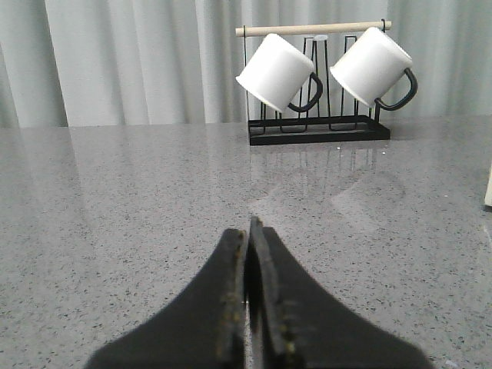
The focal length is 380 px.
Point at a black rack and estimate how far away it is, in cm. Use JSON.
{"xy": [318, 127], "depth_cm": 71.0}
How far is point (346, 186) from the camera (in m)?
0.43
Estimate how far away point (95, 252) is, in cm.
32.2
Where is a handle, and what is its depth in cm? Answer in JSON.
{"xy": [413, 86], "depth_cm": 55.3}
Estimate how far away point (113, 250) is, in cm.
32.4
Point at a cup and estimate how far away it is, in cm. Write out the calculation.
Position in the image: (277, 71)
Endpoints: (266, 103), (302, 54)
Span in the image = sqrt((302 - 266)^2 + (103 - 54)^2) = 61 px
Actual span ≈ 8.6 cm
Depth = focal length * actual span / span in the image = 380 * 8.6 / 61 = 53.6 cm
